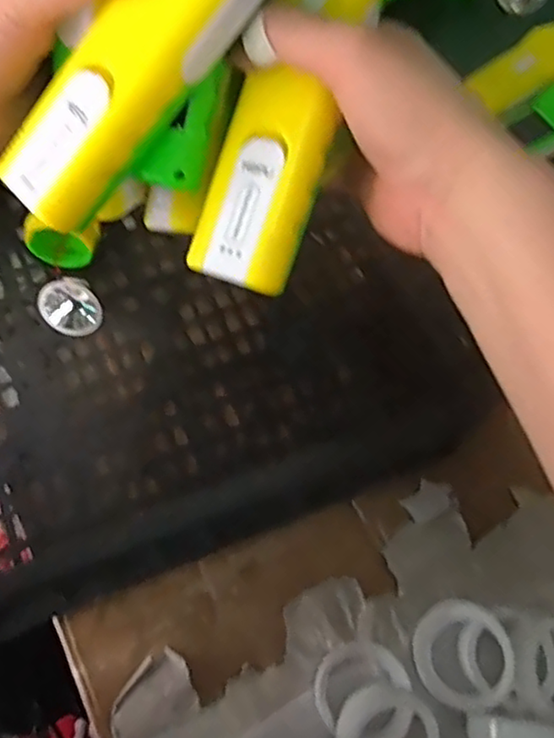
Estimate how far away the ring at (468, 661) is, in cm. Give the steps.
Opposite edges: (462, 600), (463, 712)
True span ~ 6.6 cm
Apparent span = sqrt((463 - 462)**2 + (712 - 600)**2) = 112 px
Focal length ~ 660 px
Depth = focal length * true span / apparent span = 660 * 6.6 / 112 = 38.9 cm
